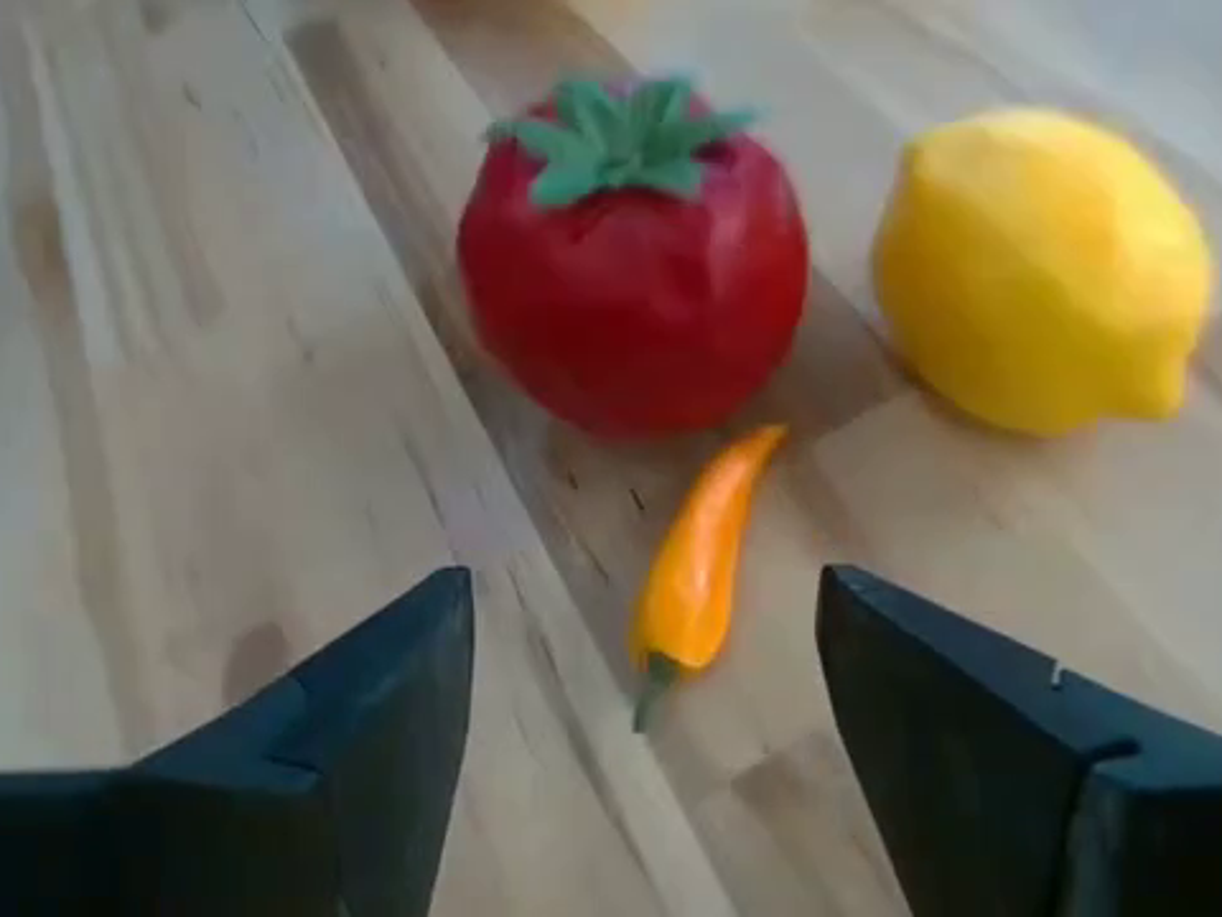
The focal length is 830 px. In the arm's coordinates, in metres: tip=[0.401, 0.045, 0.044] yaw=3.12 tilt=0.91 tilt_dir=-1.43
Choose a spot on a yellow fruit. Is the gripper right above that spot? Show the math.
Yellow fruit: pixel (1042, 263)
Where the gripper would land: (697, 700)
Gap right in the image ≈ 0.065 m
Gap up in the image ≈ 0.056 m
Image right, in the arm's axes = (cos(yaw), sin(yaw)) = (cos(3.12), sin(3.12)) = (-1.000, 0.022)
Image up, in the arm's axes = (-sin(yaw), cos(yaw)) = (-0.022, -1.000)
Move = gap right × image right + gap up × image up = 0.065 × (-1.000, 0.022) + 0.056 × (-0.022, -1.000) = (-0.066, -0.055) m
New position = tip + move = (0.401, 0.045) + (-0.066, -0.055) = (0.335, -0.010) m
Distance to move = √((-0.066)² + (-0.055)²) = 0.086 m
Lined up (within 0.02 m)? 0.086 ≥ 0.02, so no
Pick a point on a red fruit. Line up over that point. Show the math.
Red fruit: pixel (632, 253)
Where the gripper would land: (697, 700)
Gap right in the image ≈ -0.001 m
Gap up in the image ≈ 0.054 m
Image right, in the arm's axes = (cos(yaw), sin(yaw)) = (cos(3.12), sin(3.12)) = (-1.000, 0.022)
Image up, in the arm's axes = (-sin(yaw), cos(yaw)) = (-0.022, -1.000)
Move = gap right × image right + gap up × image up = -0.001 × (-1.000, 0.022) + 0.054 × (-0.022, -1.000) = (0.000, -0.054) m
New position = tip + move = (0.401, 0.045) + (0.000, -0.054) = (0.401, -0.009) m
Distance to move = √(0.000² + (-0.054)²) = 0.054 m
Lined up to begin with (within 0.02 m)? 0.054 ≥ 0.02, so no
